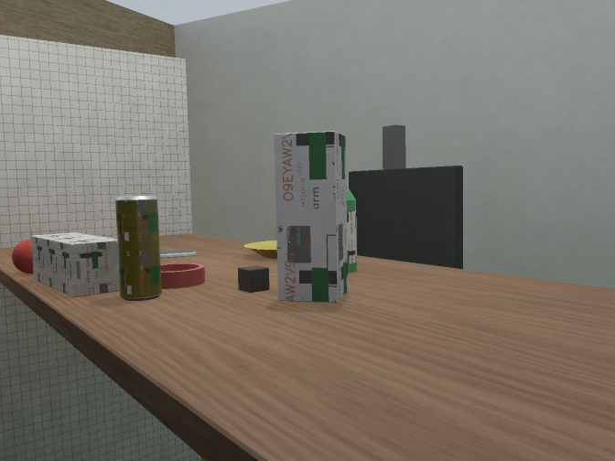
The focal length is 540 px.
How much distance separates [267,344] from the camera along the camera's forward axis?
0.488 m

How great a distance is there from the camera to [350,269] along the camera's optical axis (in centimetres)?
88.0

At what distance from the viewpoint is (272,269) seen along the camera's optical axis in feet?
3.063

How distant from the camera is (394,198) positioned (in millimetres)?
2172

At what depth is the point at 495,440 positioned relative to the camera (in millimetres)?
299

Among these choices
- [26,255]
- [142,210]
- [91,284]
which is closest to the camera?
[142,210]

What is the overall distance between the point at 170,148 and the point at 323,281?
1.154m

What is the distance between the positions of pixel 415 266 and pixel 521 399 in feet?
1.903

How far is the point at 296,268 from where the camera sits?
2.178 ft

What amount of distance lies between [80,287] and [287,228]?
0.299 m

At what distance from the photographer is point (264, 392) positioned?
0.373m

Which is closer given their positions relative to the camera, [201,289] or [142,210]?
[142,210]

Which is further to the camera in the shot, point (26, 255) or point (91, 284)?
point (26, 255)

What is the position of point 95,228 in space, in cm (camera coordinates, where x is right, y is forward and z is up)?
(-61.1, 154.8, 0.6)

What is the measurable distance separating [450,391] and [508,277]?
0.480m

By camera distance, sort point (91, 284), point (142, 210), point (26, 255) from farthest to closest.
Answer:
point (26, 255) → point (91, 284) → point (142, 210)

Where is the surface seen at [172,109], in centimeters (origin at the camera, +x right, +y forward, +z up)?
(-41.9, 167.0, 37.6)

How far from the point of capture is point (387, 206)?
2206 millimetres

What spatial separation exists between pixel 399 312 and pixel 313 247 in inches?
5.13

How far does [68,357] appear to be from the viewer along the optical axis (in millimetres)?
1520

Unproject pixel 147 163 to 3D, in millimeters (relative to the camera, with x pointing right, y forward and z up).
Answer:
(-484, 1631, 204)

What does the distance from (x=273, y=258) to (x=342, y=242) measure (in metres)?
0.399

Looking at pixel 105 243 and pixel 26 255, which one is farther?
pixel 26 255
